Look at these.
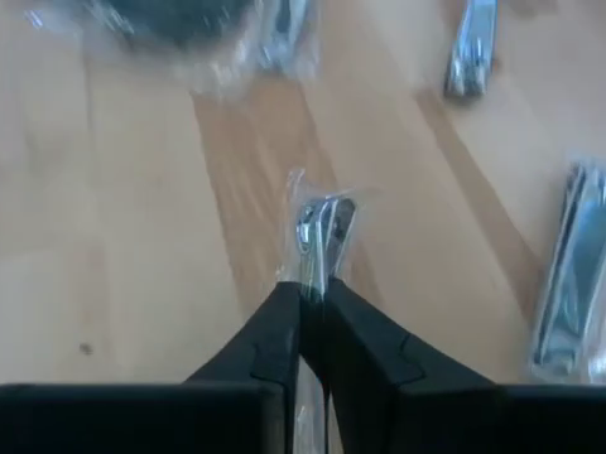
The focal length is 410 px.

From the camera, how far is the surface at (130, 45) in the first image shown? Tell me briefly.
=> Estimated at 0.179 metres.
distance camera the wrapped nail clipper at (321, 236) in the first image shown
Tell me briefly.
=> 0.111 metres.
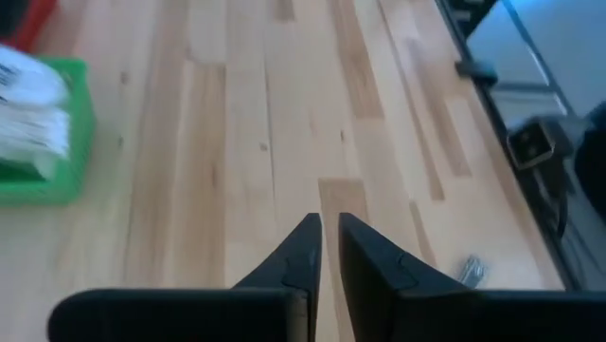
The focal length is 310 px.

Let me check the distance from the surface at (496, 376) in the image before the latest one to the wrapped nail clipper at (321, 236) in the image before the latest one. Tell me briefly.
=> About 0.073 metres, straight-line.
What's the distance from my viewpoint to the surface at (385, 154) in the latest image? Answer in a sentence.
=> I'd say 0.329 metres.
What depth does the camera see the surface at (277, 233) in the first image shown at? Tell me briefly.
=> Approximately 0.147 metres.
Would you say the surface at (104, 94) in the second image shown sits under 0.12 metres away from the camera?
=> No.
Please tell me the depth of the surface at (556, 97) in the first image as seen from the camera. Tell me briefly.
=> Approximately 0.176 metres.
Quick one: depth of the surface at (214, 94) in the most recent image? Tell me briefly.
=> Depth: 0.324 metres.
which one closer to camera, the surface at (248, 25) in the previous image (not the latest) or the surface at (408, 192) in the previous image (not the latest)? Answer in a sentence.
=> The surface at (408, 192) in the previous image (not the latest) is in front.
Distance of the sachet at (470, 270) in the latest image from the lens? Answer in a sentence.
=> That's 0.279 metres.
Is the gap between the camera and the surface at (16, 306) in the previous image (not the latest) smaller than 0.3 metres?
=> Yes.
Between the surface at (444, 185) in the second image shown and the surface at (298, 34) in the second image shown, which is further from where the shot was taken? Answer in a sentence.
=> The surface at (298, 34) in the second image shown, it's more distant.
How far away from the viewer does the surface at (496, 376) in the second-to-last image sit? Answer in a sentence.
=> It's about 0.130 metres away.
